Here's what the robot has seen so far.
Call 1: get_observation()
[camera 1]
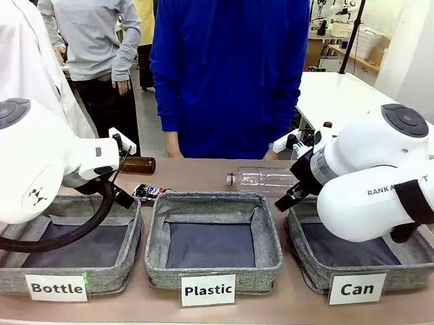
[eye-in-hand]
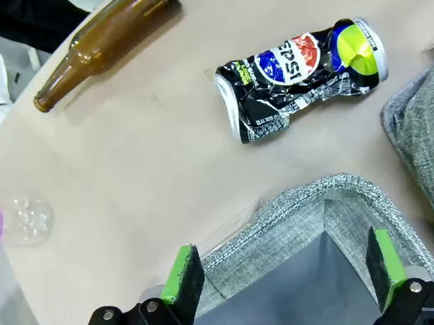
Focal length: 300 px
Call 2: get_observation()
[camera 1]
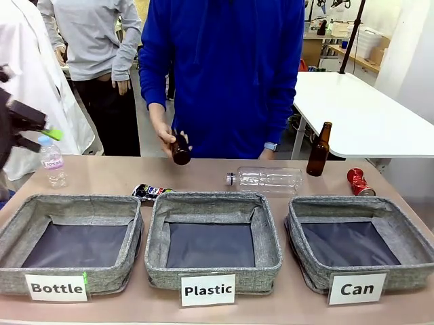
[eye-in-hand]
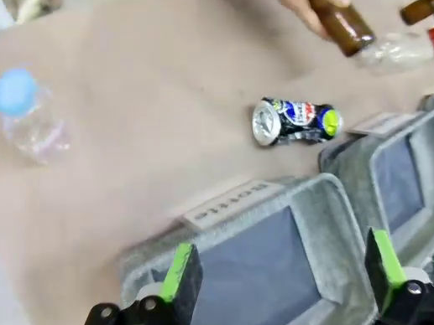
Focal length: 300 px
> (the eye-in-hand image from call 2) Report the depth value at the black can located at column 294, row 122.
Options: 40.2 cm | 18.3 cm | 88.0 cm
40.2 cm
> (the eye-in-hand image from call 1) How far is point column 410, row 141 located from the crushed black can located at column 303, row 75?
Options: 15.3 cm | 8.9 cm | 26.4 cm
8.9 cm
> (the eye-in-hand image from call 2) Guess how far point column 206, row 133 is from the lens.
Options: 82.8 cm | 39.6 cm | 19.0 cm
39.6 cm
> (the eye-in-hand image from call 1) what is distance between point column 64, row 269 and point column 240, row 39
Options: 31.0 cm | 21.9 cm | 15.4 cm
31.0 cm
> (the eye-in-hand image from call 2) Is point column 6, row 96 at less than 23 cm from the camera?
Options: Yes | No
Yes
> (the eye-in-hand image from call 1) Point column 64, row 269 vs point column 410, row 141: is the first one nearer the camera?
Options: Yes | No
No
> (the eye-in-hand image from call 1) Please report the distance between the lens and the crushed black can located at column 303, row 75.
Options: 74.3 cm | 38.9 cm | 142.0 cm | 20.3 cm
20.3 cm
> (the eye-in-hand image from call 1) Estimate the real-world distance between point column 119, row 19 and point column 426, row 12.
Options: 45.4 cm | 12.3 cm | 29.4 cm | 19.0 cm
29.4 cm
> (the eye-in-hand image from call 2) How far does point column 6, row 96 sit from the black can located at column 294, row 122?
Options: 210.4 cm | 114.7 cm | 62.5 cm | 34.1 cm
34.1 cm
